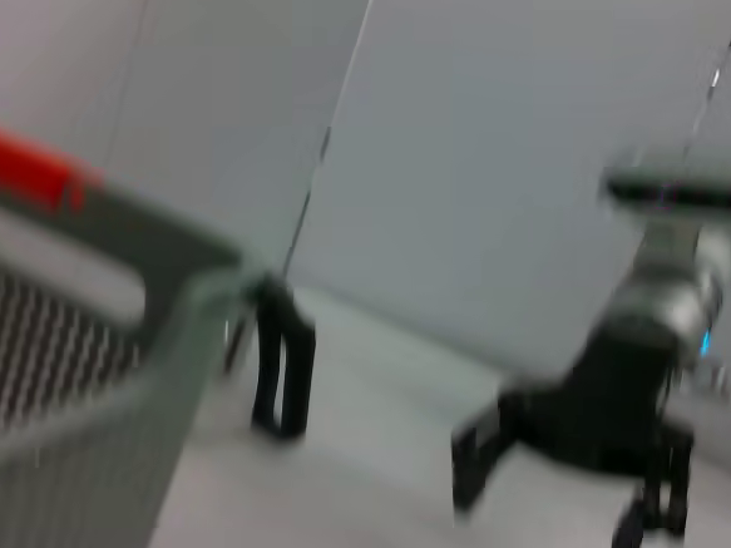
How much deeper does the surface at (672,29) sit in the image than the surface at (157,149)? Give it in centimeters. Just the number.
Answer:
16.8
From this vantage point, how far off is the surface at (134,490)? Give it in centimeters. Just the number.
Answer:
29.4
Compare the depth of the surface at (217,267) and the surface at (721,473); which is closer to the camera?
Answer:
surface at (217,267)
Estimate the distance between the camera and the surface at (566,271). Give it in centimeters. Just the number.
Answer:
87.6
